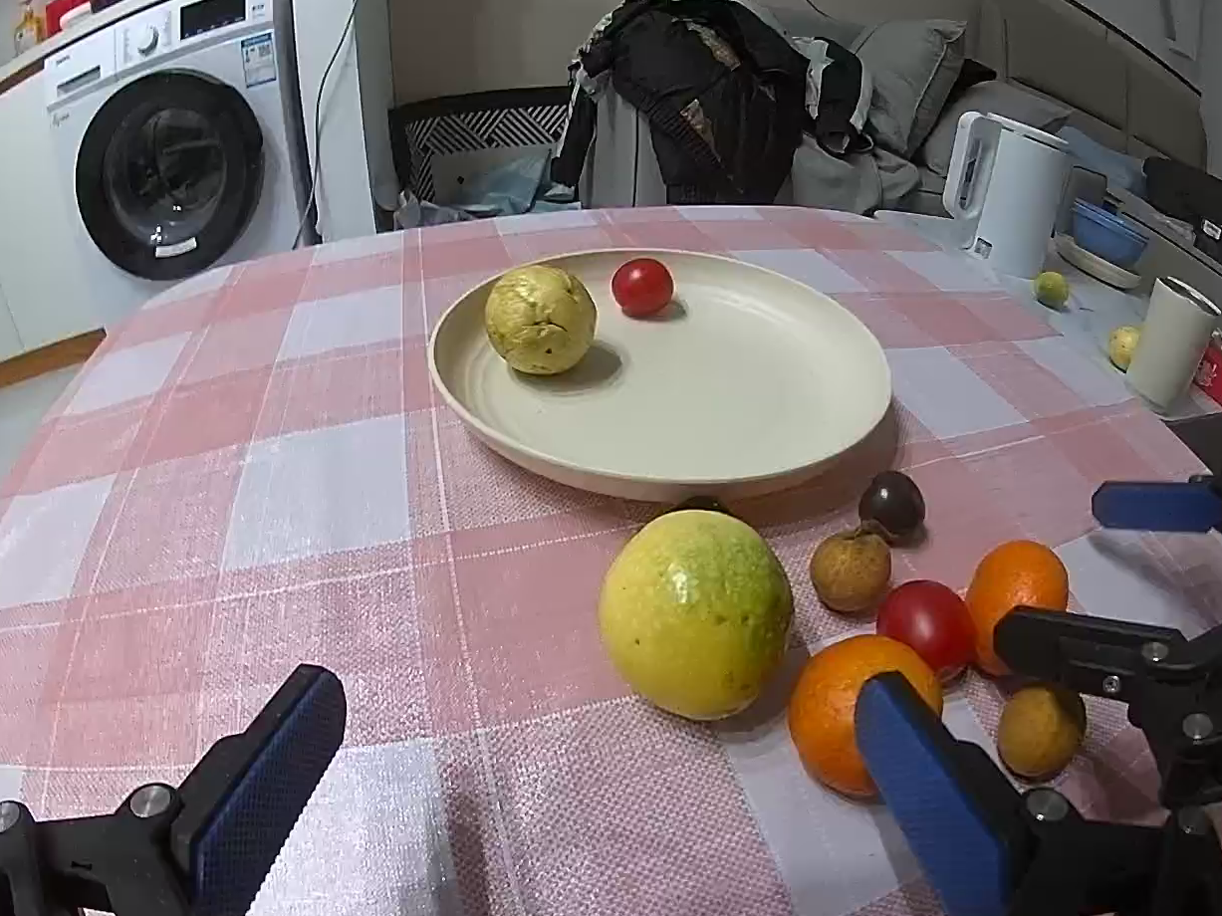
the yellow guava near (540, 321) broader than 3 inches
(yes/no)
No

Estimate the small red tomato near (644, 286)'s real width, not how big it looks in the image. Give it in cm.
Just about 3.2 centimeters.

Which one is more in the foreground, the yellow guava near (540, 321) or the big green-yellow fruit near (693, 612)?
The big green-yellow fruit is the nearer one.

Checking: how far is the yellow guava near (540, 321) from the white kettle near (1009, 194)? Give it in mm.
About 762 millimeters apart.

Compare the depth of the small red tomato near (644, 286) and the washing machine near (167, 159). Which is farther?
The washing machine is more distant.

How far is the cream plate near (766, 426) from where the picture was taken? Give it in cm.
Around 24.3 centimeters.

